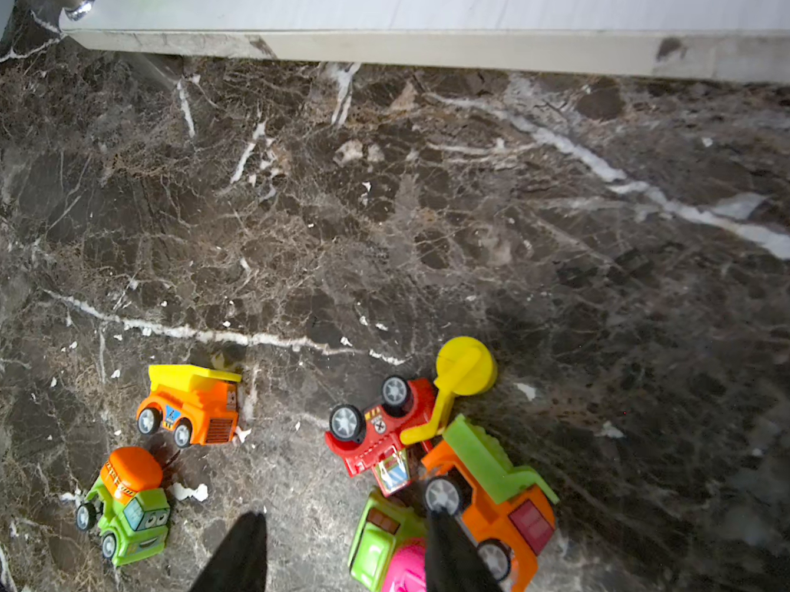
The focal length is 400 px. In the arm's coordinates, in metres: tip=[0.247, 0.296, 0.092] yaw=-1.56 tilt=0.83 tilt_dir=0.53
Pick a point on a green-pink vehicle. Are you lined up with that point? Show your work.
Green-pink vehicle: at (382, 549)
Where the gripper would land if lowered straight down: (419, 482)
Offset right in the picture ≈ -0.011 m
Offset up in the picture ≈ -0.020 m
Picture right, in the arm's axes = (cos(yaw), sin(yaw)) = (cos(-1.56), sin(-1.56)) = (0.011, -1.000)
Picture up, in the arm's axes = (-sin(yaw), cos(yaw)) = (1.000, 0.011)
Move = offset right × picture right + offset up × picture up = -0.011 × (0.011, -1.000) + (-0.020) × (1.000, 0.011) = (-0.020, 0.011) m
New position = tip + move = (0.247, 0.296) + (-0.020, 0.011) = (0.227, 0.307) m
Distance to move = √((-0.020)² + 0.011²) = 0.023 m
Lined up (within 0.02 m)? 0.023 ≥ 0.02, so no
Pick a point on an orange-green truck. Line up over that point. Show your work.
Orange-green truck: at (495, 489)
Where the gripper would land if lowered straight down: (419, 482)
Offset right in the picture ≈ 0.028 m
Offset up in the picture ≈ 0.001 m
Picture right, in the arm's axes = (cos(yaw), sin(yaw)) = (cos(-1.56), sin(-1.56)) = (0.011, -1.000)
Picture up, in the arm's axes = (-sin(yaw), cos(yaw)) = (1.000, 0.011)
Move = offset right × picture right + offset up × picture up = 0.028 × (0.011, -1.000) + 0.001 × (1.000, 0.011) = (0.001, -0.028) m
New position = tip + move = (0.247, 0.296) + (0.001, -0.028) = (0.248, 0.268) m
Distance to move = √(0.001² + (-0.028)²) = 0.028 m
Lined up to begin with (within 0.02 m)? 0.028 ≥ 0.02, so no
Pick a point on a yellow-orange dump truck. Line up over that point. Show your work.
Yellow-orange dump truck: at (192, 406)
Where the gripper would land if lowered straight down: (419, 482)
Offset right in the picture ≈ -0.110 m
Offset up in the picture ≈ 0.023 m
Picture right, in the arm's axes = (cos(yaw), sin(yaw)) = (cos(-1.56), sin(-1.56)) = (0.011, -1.000)
Picture up, in the arm's axes = (-sin(yaw), cos(yaw)) = (1.000, 0.011)
Move = offset right × picture right + offset up × picture up = -0.110 × (0.011, -1.000) + 0.023 × (1.000, 0.011) = (0.022, 0.110) m
New position = tip + move = (0.247, 0.296) + (0.022, 0.110) = (0.269, 0.406) m
Distance to move = √(0.022² + 0.110²) = 0.112 m
Lined up to begin with (within 0.02 m)? 0.112 ≥ 0.02, so no
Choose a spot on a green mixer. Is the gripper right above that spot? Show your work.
Green mixer: at (131, 509)
Where the gripper would land if lowered straight down: (419, 482)
Offset right in the picture ≈ -0.150 m
Offset up in the picture ≈ -0.025 m
Picture right, in the arm's axes = (cos(yaw), sin(yaw)) = (cos(-1.56), sin(-1.56)) = (0.011, -1.000)
Picture up, in the arm's axes = (-sin(yaw), cos(yaw)) = (1.000, 0.011)
Move = offset right × picture right + offset up × picture up = -0.150 × (0.011, -1.000) + (-0.025) × (1.000, 0.011) = (-0.027, 0.150) m
New position = tip + move = (0.247, 0.296) + (-0.027, 0.150) = (0.220, 0.446) m
Distance to move = √((-0.027)² + 0.150²) = 0.152 m
Lined up (within 0.02 m)? 0.152 ≥ 0.02, so no
